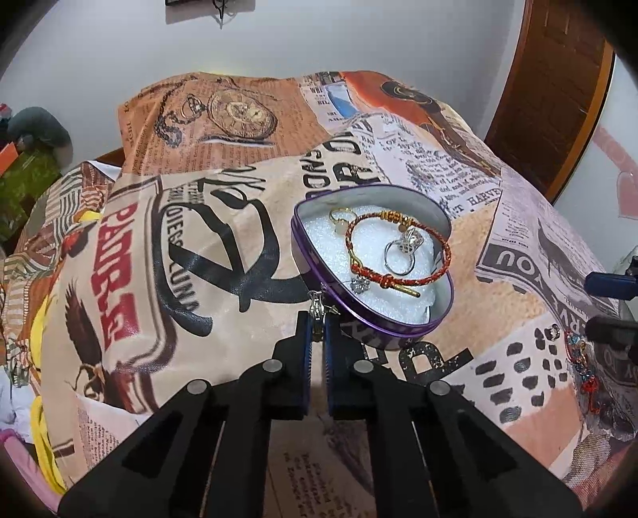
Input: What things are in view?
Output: Bracelets, rings, a purple-rimmed container, printed cloth, black gripper, brown door
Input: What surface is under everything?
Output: A rumpled, newspaper-style printed cloth
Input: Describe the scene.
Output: A black gripper reaches toward an open purple-rimmed container with a white lining, holding a red and gold bracelet and some rings. It rests on a rumpled cloth printed with newspaper-style text and pictures. Behind it are a pale wall and a brown door.
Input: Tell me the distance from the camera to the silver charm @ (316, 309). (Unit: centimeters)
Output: Roughly 12.2cm
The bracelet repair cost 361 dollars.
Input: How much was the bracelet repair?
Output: The bracelet repair cost 361 dollars.
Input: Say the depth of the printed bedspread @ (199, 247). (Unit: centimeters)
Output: Roughly 13.8cm
